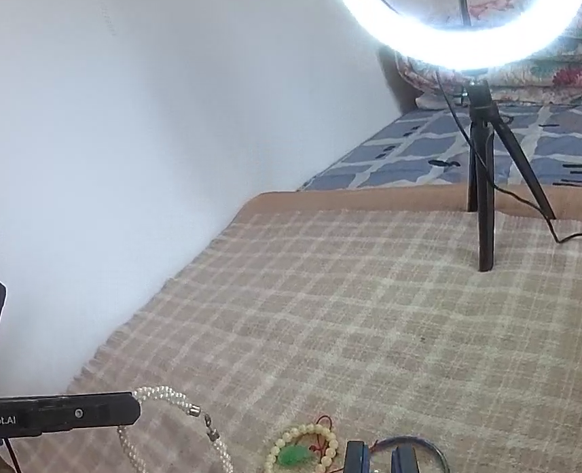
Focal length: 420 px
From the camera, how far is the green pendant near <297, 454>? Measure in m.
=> 0.291 metres.
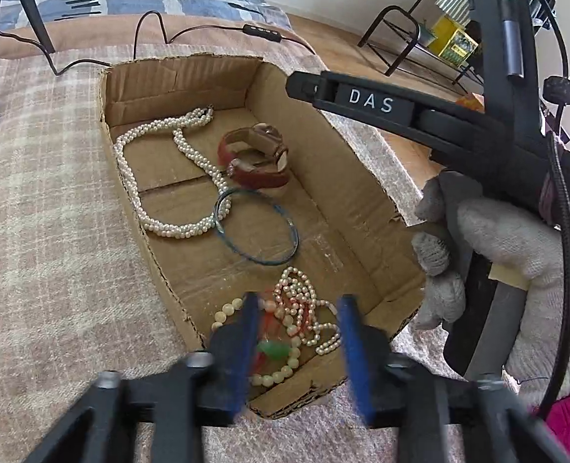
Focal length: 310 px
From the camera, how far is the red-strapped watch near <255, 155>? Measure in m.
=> 0.272 metres.
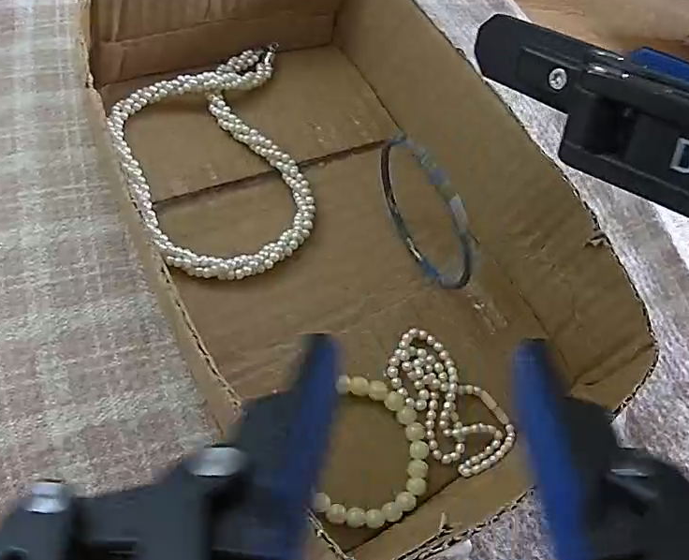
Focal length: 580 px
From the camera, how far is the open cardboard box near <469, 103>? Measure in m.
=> 0.273 metres.
